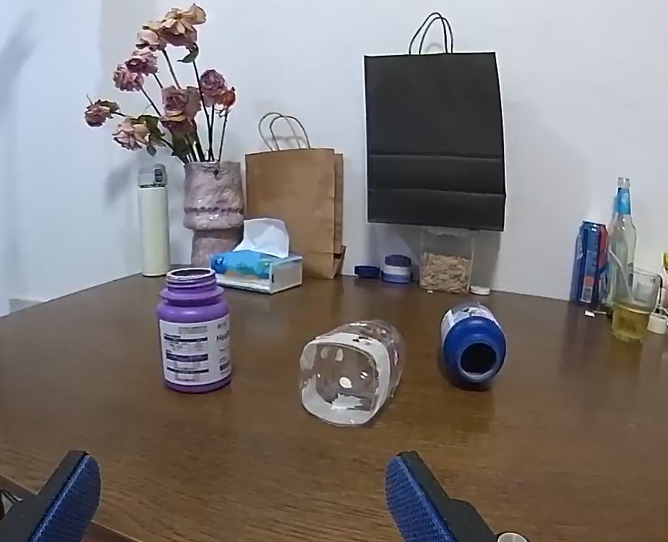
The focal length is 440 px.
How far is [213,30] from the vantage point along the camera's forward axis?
935mm

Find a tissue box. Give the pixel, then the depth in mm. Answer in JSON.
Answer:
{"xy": [257, 264], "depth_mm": 726}

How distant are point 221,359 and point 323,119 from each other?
69.4 centimetres

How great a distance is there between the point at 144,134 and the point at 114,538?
825 mm

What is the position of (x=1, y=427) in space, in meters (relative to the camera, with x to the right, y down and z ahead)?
(-0.252, 0.115, 0.250)

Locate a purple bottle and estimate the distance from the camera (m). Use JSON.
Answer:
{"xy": [193, 331], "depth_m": 0.335}

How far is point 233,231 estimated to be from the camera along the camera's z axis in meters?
0.924

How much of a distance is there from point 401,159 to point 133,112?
714 mm

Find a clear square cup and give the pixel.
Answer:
[350,370]

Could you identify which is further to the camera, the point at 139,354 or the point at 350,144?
the point at 350,144

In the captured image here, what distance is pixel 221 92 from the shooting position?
2.539 feet

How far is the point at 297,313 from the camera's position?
0.614 meters

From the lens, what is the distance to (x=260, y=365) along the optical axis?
0.417 metres

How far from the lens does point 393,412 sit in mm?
337

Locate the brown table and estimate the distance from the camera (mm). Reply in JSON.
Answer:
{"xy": [250, 464], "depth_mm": 255}

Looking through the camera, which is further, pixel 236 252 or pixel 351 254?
pixel 351 254

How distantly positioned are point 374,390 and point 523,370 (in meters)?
0.225

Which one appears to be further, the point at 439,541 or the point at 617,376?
the point at 617,376

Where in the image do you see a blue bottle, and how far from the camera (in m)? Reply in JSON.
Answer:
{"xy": [472, 344], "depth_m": 0.391}

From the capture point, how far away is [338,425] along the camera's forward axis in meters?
0.312

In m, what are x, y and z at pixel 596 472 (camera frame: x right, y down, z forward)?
(0.197, 0.130, 0.251)

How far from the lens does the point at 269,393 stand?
358 mm
